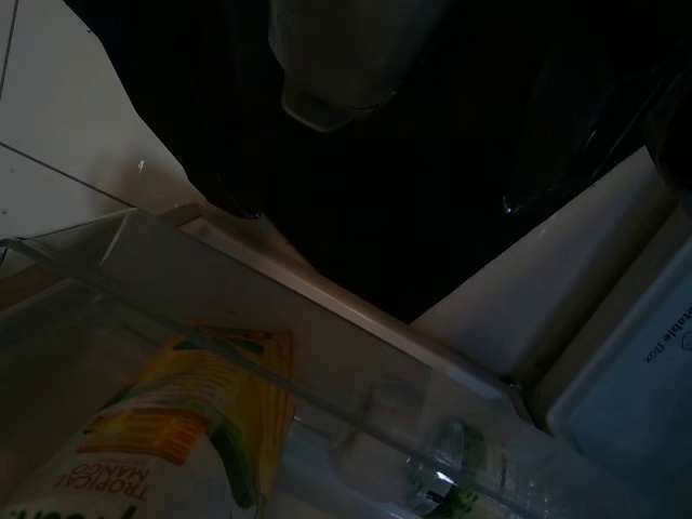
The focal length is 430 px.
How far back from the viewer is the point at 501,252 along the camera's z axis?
23.01 inches

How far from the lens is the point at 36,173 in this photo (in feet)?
1.954

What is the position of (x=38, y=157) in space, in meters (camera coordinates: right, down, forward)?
(-0.418, -0.154, 0.589)

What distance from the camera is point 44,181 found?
59.8cm

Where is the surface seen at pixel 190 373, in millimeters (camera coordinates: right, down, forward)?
(-53, 36, 150)

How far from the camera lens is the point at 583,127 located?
0.078 meters

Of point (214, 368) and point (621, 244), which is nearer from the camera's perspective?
point (214, 368)

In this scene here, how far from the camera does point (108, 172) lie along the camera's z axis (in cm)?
58.8

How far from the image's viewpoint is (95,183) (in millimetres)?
594

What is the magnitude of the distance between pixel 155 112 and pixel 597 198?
596 millimetres

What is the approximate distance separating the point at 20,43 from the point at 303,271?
0.460m

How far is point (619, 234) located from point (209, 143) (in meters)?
0.617

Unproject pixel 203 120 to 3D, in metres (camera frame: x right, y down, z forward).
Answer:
(-0.025, -0.027, 0.077)

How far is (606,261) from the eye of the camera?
1.892 ft

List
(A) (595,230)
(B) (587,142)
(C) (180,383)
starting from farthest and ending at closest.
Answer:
(A) (595,230), (C) (180,383), (B) (587,142)

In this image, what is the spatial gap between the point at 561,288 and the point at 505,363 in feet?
0.446

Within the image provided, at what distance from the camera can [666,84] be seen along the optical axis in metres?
0.065

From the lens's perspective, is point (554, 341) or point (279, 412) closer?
point (279, 412)

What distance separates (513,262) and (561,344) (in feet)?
0.486

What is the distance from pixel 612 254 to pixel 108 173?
68.6cm

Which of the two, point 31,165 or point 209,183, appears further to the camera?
point 31,165

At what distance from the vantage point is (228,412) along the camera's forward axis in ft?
0.482

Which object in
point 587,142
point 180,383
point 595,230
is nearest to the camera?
point 587,142
